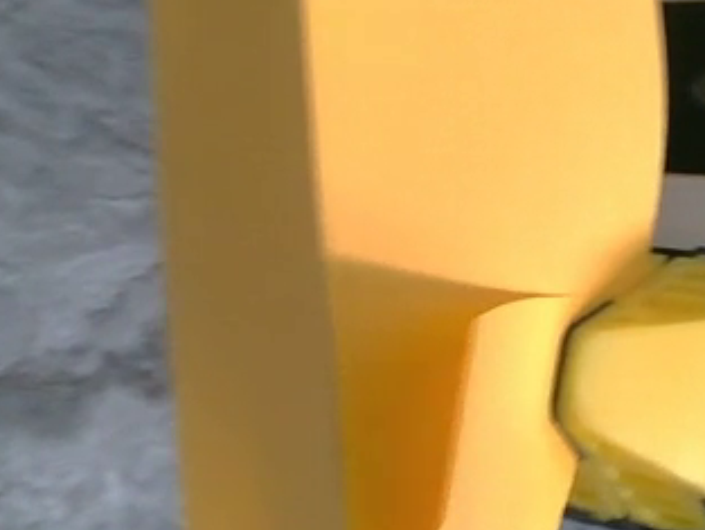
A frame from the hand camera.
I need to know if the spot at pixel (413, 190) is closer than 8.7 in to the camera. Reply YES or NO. YES
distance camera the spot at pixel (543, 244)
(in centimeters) approx. 14.1 cm
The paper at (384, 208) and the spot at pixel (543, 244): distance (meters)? approx. 0.034 m
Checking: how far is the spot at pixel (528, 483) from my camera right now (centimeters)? approx. 13.7 cm
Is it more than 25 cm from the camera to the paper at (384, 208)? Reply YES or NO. NO
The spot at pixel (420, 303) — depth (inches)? approx. 4.8 in
